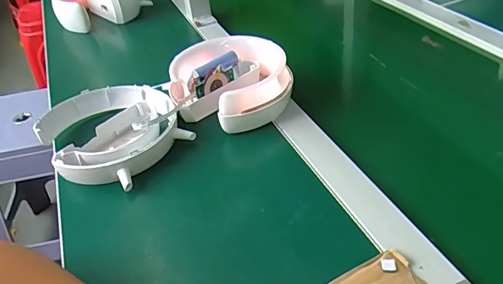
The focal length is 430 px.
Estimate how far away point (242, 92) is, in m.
0.498
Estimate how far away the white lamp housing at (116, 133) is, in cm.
48.7
